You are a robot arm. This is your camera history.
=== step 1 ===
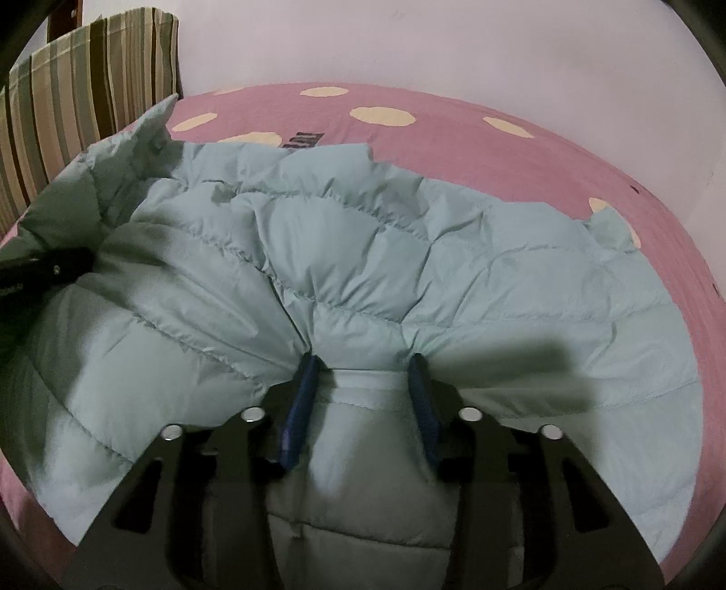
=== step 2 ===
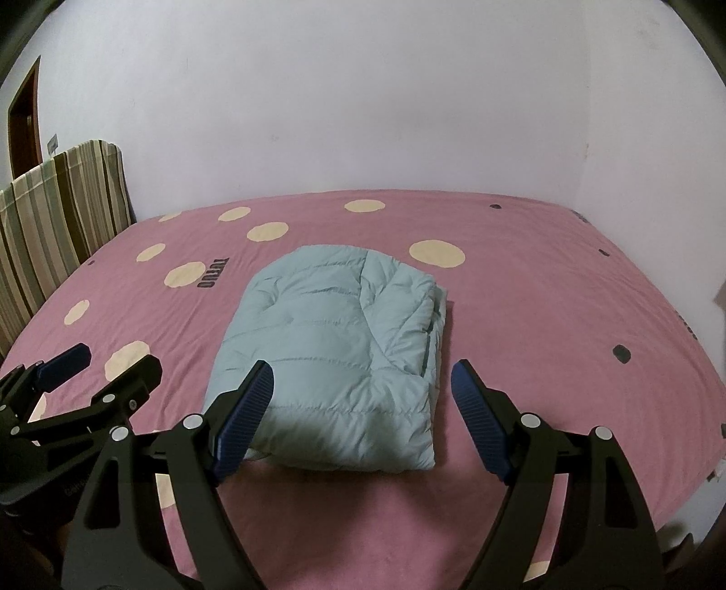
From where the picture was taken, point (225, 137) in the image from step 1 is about 0.350 meters away.
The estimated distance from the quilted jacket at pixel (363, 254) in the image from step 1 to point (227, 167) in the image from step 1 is 0.125 meters.
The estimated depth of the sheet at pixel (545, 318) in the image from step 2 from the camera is 0.353 meters.
